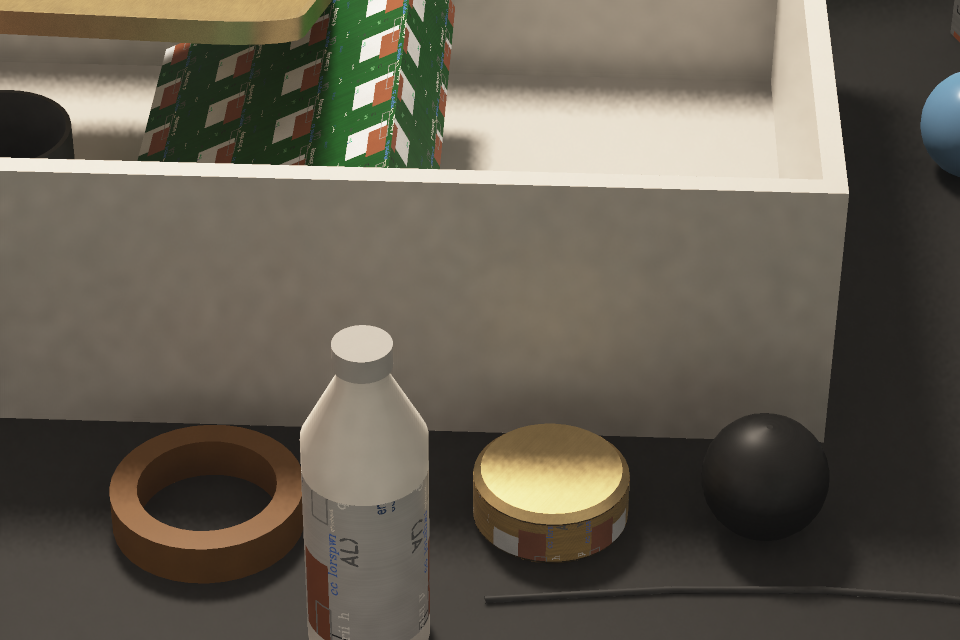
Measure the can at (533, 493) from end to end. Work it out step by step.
True span ≈ 8.3 cm
Edges: (473, 493), (628, 493)
Apparent span = 628 - 473 = 155 px
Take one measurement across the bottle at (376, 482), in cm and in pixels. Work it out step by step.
True span ≈ 6.3 cm
Edges: (301, 483), (428, 482)
Apparent span = √((428 - 301)² + (483 - 482)²) = 127 px
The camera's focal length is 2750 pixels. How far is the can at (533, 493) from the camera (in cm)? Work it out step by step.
Depth = focal length · true span / apparent span = 2750 · 8.3 / 155 = 147.3 cm
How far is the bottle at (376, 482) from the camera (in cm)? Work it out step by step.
Depth = focal length · true span / apparent span = 2750 · 6.3 / 127 = 136.4 cm
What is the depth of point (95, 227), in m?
1.50
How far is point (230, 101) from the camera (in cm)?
170.4
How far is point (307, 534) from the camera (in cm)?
138.0
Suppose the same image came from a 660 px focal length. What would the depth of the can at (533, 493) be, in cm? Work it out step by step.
Depth = focal length · true span / apparent span = 660 · 8.3 / 155 = 35.3 cm
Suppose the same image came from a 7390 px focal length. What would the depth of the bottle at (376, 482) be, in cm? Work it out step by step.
Depth = focal length · true span / apparent span = 7390 · 6.3 / 127 = 366.6 cm
